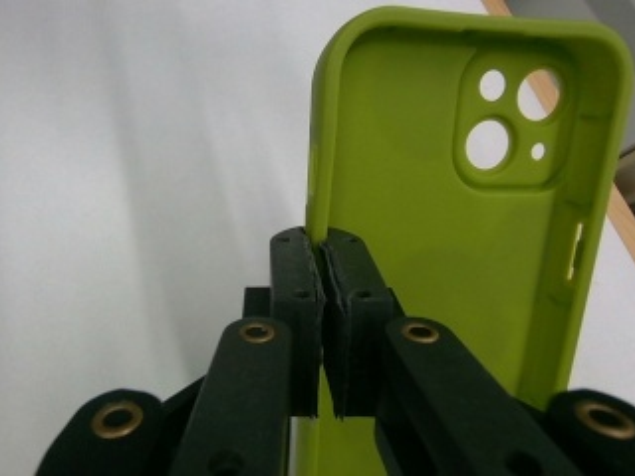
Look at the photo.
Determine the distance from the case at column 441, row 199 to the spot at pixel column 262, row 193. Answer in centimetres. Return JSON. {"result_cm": 12.6}
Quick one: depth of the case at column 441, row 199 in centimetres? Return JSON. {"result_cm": 9.9}
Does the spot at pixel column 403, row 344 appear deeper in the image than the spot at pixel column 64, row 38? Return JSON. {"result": false}
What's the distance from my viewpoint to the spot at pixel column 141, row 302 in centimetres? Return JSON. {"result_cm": 16.1}
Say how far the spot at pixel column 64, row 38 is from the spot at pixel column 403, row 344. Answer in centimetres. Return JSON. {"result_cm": 22.0}
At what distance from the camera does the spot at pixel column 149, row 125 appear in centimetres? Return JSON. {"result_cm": 19.7}
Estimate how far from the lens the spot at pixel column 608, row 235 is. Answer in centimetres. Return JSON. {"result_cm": 35.5}
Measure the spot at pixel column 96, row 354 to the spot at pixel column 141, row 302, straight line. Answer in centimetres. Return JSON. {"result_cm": 2.5}
